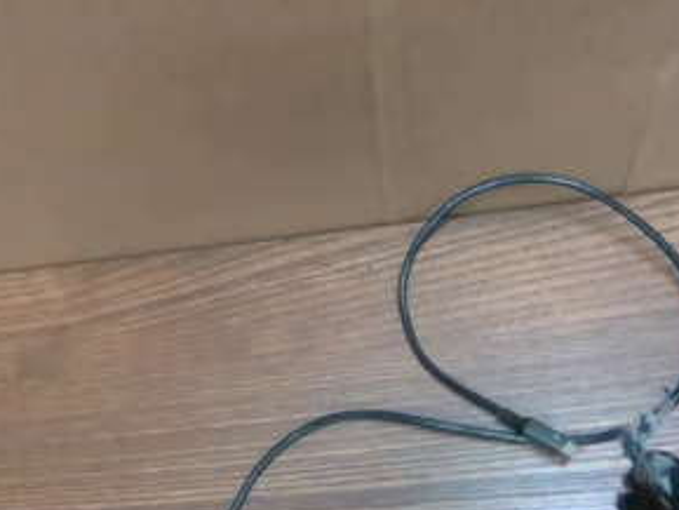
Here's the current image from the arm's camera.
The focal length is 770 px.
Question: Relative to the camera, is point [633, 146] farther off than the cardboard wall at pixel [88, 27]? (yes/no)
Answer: yes

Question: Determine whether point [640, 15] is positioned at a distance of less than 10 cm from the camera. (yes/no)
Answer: no

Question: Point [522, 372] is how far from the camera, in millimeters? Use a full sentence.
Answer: From the viewpoint of this photo, point [522, 372] is 456 mm away.

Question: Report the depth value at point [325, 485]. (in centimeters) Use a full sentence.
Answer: Point [325, 485] appears at a camera distance of 44.1 cm.

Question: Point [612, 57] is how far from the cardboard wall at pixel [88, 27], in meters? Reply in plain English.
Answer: Straight-line distance, the cardboard wall at pixel [88, 27] to point [612, 57]: 0.249 m.

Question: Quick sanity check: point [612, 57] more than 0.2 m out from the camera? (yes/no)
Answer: yes

